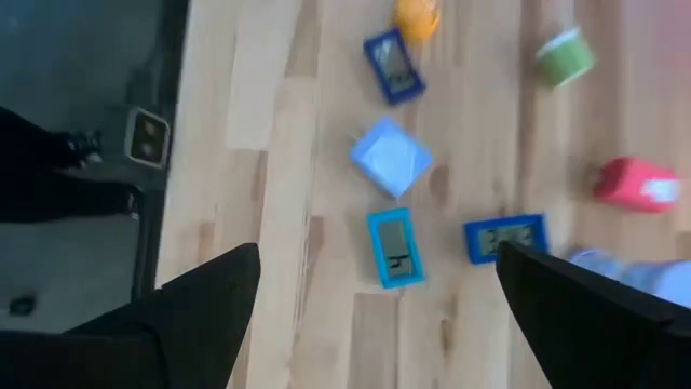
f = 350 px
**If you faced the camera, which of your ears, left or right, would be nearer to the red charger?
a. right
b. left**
b

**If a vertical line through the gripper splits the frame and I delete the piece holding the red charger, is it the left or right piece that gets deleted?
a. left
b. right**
b

